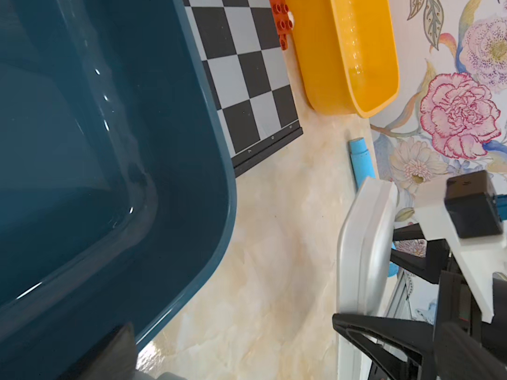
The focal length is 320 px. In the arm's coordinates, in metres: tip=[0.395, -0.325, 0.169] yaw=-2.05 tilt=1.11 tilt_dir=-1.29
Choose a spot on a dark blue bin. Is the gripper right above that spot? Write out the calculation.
Dark blue bin: pixel (40, 183)
Where the gripper would land: (83, 295)
Gap right in the image ≈ -0.023 m
Gap up in the image ≈ 0.055 m
Image right, in the arm's axes = (cos(yaw), sin(yaw)) = (cos(-2.05), sin(-2.05)) = (-0.461, -0.887)
Image up, in the arm's axes = (-sin(yaw), cos(yaw)) = (0.887, -0.461)
Move = gap right · image right + gap up · image up = -0.023 · (-0.461, -0.887) + 0.055 · (0.887, -0.461) = (0.059, -0.005) m
New position = tip + move = (0.395, -0.325) + (0.059, -0.005) = (0.454, -0.330) m
Length of the move = √(0.059² + (-0.005)²) = 0.059 m
Lined up (within 0.02 m)? 0.059 ≥ 0.02, so no
